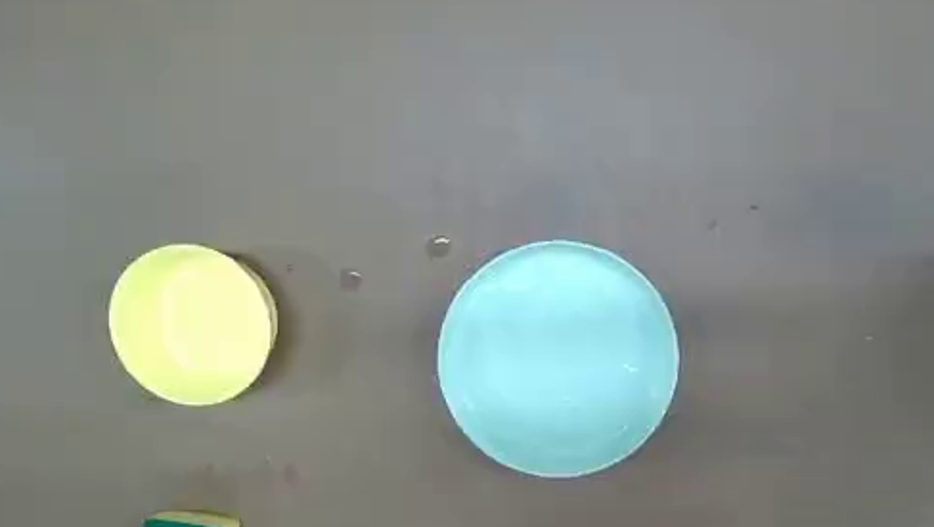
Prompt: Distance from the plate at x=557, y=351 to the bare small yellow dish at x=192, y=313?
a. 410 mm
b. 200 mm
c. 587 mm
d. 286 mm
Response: d. 286 mm

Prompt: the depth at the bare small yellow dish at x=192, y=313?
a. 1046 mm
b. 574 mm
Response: b. 574 mm

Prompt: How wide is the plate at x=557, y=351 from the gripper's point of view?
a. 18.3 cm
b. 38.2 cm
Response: a. 18.3 cm

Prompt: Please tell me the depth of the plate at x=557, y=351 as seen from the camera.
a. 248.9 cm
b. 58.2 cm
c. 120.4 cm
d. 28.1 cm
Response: b. 58.2 cm

